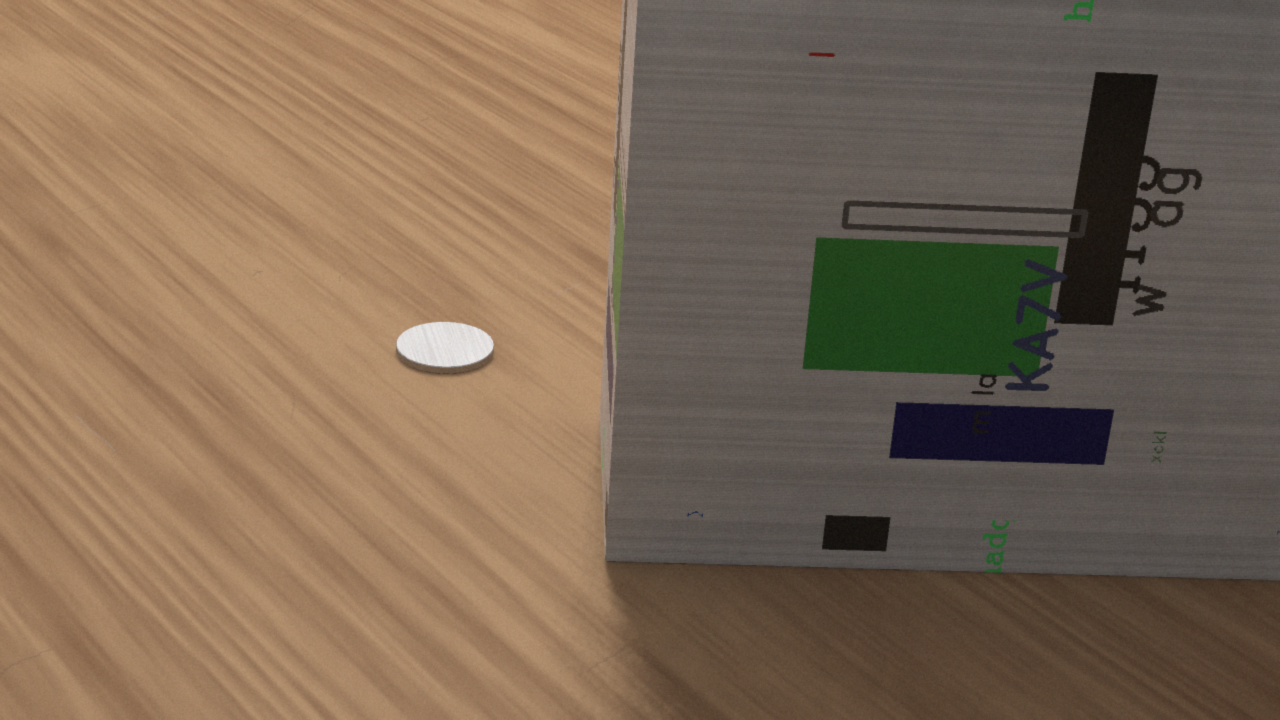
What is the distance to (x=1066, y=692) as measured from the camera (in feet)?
1.32

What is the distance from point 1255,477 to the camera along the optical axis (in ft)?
1.41

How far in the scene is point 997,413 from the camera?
0.42m

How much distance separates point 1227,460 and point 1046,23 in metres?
0.10

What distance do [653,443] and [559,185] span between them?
19.9 cm

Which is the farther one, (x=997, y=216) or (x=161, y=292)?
(x=161, y=292)

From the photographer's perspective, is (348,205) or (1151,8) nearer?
(1151,8)

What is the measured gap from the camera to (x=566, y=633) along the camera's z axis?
1.347 feet

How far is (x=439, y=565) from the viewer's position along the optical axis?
42.9cm

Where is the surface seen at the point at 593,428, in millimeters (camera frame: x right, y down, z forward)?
(-11, 16, 482)

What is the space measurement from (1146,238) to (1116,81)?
33 millimetres

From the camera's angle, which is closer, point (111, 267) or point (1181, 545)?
point (1181, 545)

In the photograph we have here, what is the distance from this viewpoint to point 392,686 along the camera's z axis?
39.2 centimetres

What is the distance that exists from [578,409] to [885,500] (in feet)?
0.30

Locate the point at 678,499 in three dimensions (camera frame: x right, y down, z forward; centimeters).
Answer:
(0.8, 2.8, 42.6)

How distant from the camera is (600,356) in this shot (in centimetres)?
51.4

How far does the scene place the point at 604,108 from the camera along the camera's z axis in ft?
2.17

